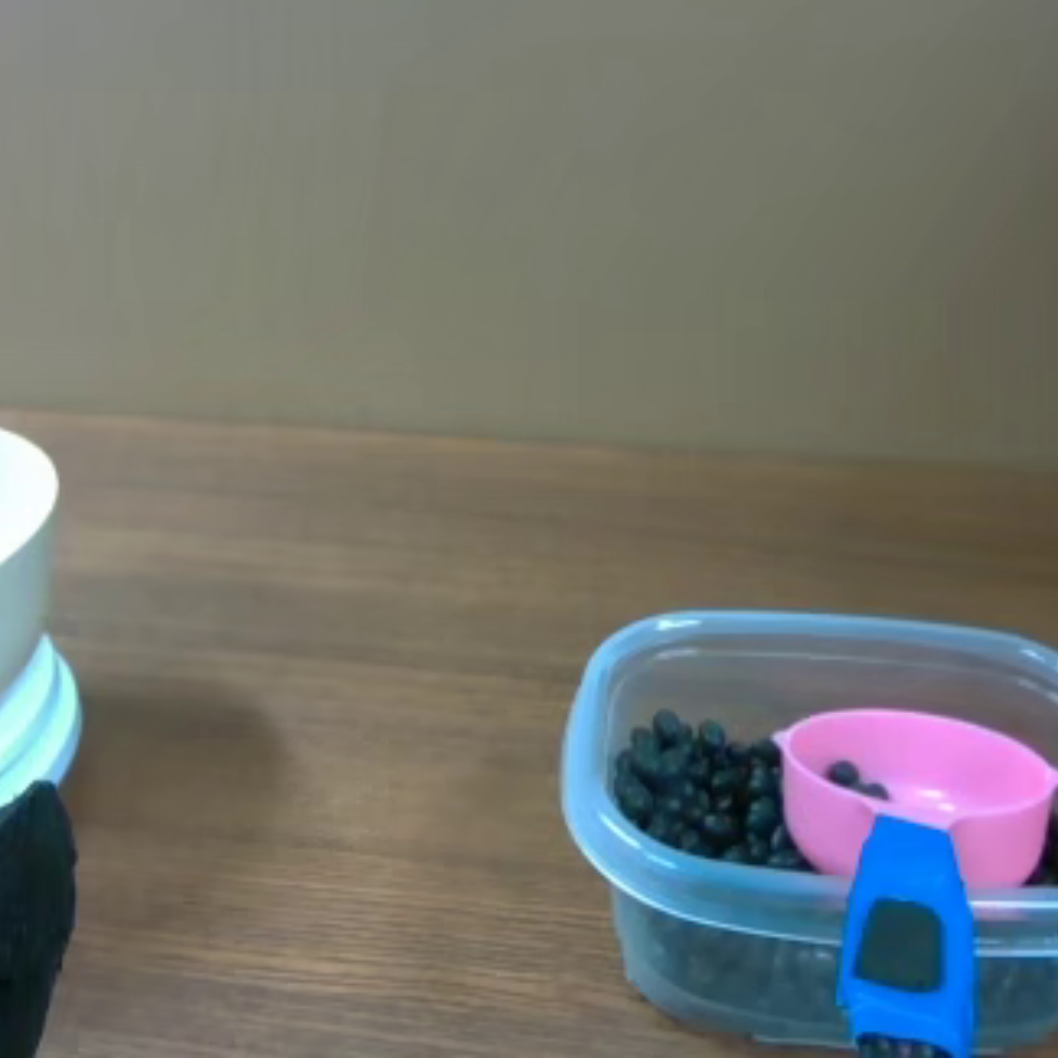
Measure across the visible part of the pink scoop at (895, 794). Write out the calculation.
True size ≈ 6.9 cm
Edges: (784, 784), (1050, 809)
Size in the image = sqrt((1050 - 784)^2 + (809 - 784)^2) = 267 px
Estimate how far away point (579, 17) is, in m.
0.547
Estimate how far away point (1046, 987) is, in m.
0.258
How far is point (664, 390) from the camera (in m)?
0.630
